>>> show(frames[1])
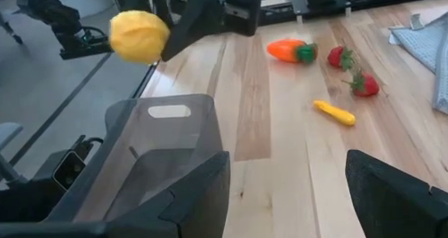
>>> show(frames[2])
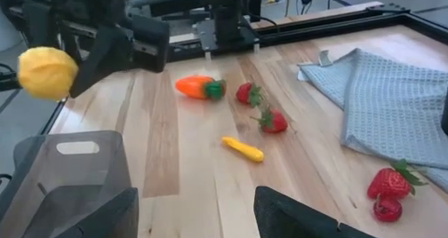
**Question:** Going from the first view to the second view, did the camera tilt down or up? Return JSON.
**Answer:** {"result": "up"}

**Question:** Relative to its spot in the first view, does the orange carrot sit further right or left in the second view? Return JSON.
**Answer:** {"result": "left"}

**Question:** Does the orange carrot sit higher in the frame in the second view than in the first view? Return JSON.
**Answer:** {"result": "no"}

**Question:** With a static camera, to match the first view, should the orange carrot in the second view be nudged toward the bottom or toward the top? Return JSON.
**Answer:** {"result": "toward the top"}

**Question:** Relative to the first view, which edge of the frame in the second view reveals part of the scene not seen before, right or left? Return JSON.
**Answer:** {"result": "right"}

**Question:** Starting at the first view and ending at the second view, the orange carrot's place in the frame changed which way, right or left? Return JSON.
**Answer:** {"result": "left"}

